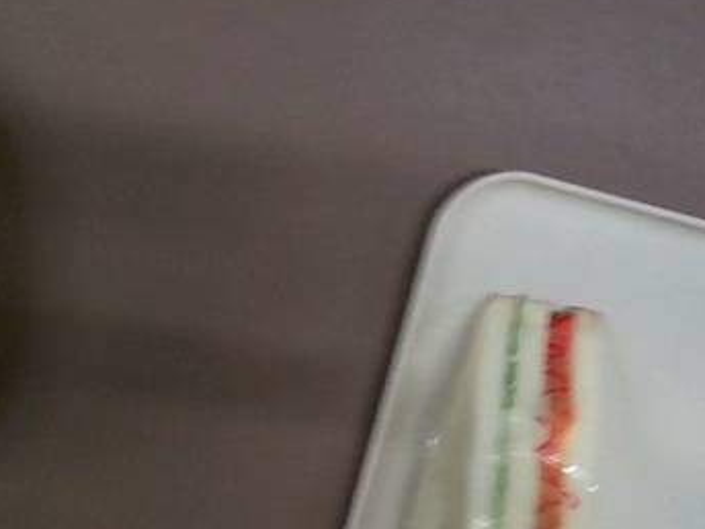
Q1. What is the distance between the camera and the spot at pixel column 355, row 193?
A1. about 339 mm

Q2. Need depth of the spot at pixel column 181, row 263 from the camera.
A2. about 347 mm

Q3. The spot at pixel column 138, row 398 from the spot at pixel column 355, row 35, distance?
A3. about 186 mm

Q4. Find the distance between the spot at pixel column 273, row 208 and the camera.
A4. about 341 mm

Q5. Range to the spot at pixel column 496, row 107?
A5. about 330 mm

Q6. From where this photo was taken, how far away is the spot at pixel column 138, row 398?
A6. about 360 mm

